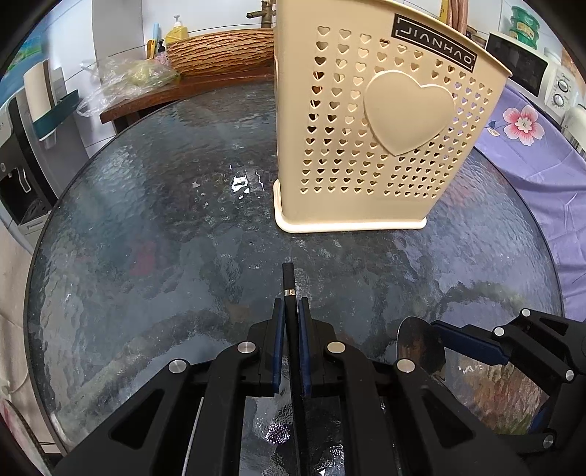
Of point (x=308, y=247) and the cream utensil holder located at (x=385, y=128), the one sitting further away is point (x=308, y=247).
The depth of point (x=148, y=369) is 4 inches.
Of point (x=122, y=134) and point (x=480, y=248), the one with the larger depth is point (x=122, y=134).
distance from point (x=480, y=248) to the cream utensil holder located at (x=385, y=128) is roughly 7 inches
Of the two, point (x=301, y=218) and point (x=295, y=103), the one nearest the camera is point (x=295, y=103).
